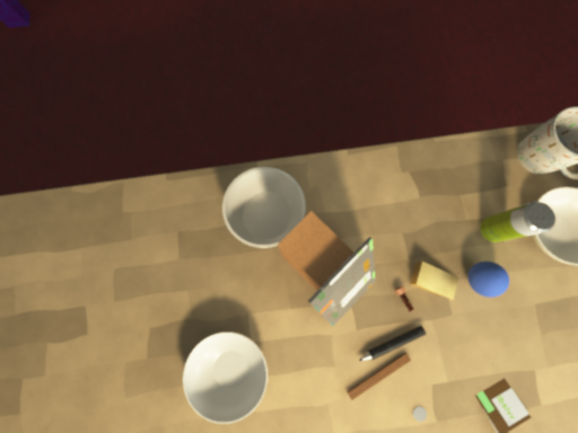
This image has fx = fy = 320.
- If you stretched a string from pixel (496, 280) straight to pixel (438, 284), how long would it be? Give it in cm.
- Around 9.6 cm
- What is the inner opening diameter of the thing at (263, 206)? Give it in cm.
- Around 14.3 cm
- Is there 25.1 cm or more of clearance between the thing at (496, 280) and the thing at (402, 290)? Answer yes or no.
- No
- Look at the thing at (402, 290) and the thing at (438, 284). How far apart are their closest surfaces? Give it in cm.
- Around 1.7 cm
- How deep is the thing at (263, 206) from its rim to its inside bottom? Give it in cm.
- Around 7.7 cm
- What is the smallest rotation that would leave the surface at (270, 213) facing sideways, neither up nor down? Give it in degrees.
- Around 90 deg
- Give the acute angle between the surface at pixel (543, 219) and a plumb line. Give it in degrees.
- Around 90 deg
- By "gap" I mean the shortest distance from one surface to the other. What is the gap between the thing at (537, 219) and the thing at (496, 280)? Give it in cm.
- Around 4.8 cm
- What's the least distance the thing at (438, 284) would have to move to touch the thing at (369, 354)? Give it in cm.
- Around 6.8 cm
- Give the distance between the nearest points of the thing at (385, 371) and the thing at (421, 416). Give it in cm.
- Around 7.3 cm
